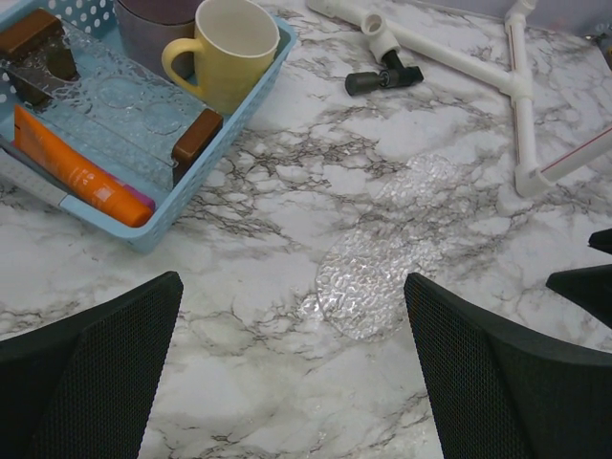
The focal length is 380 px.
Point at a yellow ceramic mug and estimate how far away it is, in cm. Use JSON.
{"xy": [234, 45], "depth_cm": 38.0}
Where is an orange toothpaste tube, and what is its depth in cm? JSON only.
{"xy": [69, 166], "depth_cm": 31.6}
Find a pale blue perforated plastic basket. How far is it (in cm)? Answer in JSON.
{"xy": [92, 16], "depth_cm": 40.1}
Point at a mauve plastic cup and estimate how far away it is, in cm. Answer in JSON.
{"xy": [149, 23], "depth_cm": 35.6}
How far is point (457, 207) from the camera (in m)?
0.503
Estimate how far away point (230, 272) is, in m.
0.382
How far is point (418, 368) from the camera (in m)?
0.405
